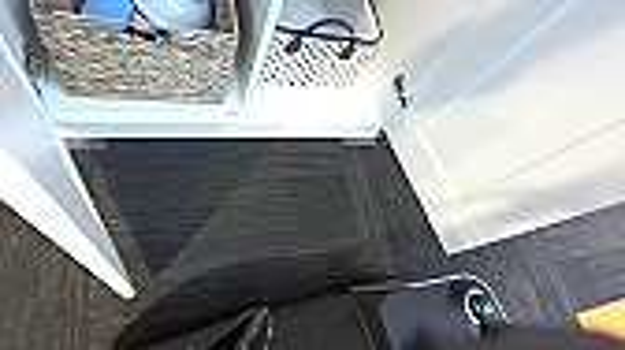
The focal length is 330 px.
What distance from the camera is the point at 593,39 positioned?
1.662 feet

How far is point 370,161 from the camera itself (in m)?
0.956

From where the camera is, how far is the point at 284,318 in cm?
50.2

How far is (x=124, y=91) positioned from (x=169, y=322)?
458 mm

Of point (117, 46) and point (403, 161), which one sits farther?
point (403, 161)

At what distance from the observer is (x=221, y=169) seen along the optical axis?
0.790 metres

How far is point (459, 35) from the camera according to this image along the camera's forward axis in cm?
69.2

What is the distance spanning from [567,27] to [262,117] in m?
0.595

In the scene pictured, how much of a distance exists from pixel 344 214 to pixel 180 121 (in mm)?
449

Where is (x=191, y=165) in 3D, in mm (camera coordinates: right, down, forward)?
(-268, -43, 768)

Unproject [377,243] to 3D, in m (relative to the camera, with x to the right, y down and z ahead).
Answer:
(0.179, 0.154, 0.861)

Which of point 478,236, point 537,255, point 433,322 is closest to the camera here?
point 433,322

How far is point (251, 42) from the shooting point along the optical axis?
2.117ft

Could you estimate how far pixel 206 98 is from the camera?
2.380ft

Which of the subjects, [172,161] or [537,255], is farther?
[537,255]

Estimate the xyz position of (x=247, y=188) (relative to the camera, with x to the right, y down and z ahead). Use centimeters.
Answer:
(-14.4, 0.9, 79.4)

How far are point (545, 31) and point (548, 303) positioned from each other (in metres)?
0.807

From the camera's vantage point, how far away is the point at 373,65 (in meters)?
0.938

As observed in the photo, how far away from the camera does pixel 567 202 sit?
0.571 meters

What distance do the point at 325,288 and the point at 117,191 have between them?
497 mm

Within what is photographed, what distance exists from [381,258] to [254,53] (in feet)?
1.856

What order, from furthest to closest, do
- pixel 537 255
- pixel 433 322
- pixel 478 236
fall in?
pixel 537 255
pixel 478 236
pixel 433 322

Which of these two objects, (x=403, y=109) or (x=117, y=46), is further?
(x=403, y=109)
